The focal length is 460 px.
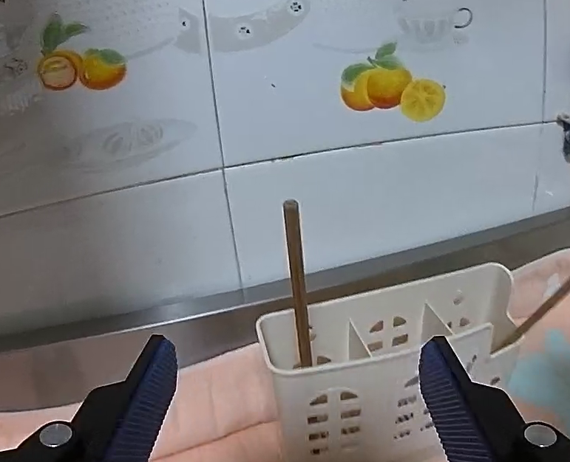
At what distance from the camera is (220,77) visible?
0.317m

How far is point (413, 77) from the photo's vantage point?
357 millimetres

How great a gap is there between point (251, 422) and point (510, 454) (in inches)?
13.19

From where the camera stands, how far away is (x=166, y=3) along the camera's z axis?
0.284 metres

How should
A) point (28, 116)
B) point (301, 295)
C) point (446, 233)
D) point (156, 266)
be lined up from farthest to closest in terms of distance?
point (446, 233), point (156, 266), point (28, 116), point (301, 295)

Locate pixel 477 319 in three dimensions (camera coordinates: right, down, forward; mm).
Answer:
(161, 75, 353)

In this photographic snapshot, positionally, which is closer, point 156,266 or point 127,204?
point 127,204

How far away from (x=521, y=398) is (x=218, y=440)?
0.285 m

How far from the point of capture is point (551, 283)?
1.521 ft

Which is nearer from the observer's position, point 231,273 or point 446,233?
point 231,273

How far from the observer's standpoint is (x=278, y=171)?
35.9 cm

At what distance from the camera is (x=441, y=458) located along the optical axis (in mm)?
329

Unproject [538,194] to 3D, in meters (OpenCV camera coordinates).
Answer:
(0.281, -0.040, 0.450)

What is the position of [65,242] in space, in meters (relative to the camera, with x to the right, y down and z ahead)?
(-0.174, 0.009, 0.333)

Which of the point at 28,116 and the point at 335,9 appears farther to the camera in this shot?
the point at 335,9

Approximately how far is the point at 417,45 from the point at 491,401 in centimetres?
32.6

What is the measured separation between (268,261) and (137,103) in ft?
0.559

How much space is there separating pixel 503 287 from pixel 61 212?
1.144 ft

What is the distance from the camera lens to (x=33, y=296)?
341mm

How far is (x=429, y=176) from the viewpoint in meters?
0.400

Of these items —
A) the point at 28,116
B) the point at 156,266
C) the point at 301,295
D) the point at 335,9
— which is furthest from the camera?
the point at 156,266

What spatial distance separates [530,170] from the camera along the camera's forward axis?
17.10 inches

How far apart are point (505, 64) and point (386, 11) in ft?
0.449
